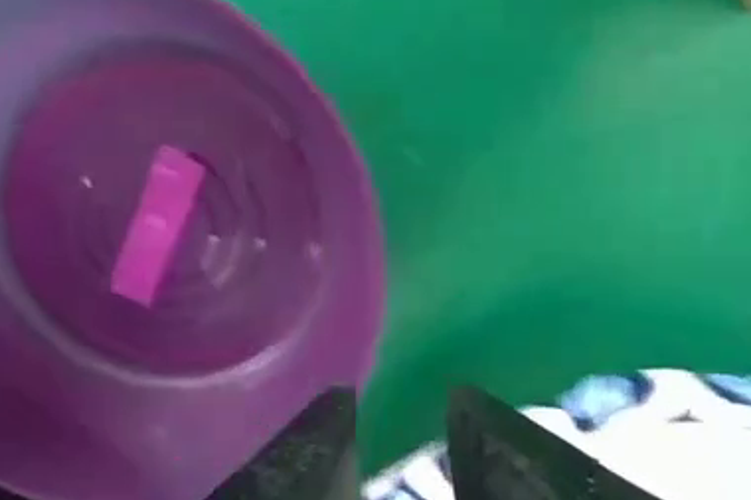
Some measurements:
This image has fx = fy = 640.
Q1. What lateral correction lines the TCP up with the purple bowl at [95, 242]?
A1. Just about 7.6 cm left.

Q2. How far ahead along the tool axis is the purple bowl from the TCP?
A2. Around 6.6 cm forward.

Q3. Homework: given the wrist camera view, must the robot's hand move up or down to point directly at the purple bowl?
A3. Up, in the camera frame.

